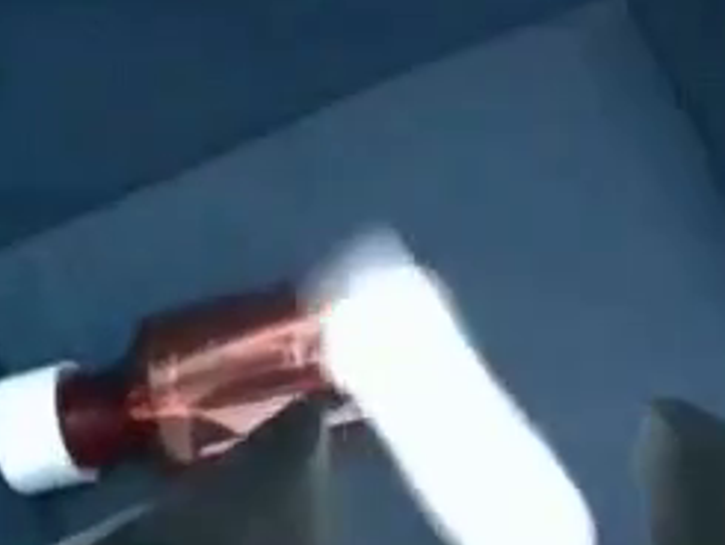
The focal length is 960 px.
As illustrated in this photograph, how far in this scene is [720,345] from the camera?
0.850 ft

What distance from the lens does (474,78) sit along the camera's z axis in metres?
0.267

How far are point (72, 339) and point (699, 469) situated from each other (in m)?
0.203

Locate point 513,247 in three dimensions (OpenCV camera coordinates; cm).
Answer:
(4.2, -0.7, 26.4)

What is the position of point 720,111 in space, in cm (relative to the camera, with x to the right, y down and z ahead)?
(9.1, -4.1, 24.1)

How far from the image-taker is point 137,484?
0.836 feet

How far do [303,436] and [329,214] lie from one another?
6.89 inches

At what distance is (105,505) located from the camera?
25.4 centimetres

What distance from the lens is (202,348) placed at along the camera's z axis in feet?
0.744

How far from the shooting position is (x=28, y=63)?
0.604 ft

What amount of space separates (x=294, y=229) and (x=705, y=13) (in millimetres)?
119

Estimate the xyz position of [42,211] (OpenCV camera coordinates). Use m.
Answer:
(-0.083, -0.016, 0.251)

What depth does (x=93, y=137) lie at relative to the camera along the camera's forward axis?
0.224m

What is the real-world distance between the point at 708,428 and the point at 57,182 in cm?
18.4

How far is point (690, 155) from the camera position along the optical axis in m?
0.262

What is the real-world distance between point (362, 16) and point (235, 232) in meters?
0.072

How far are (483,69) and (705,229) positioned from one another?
76mm

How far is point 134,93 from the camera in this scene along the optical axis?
0.697 ft
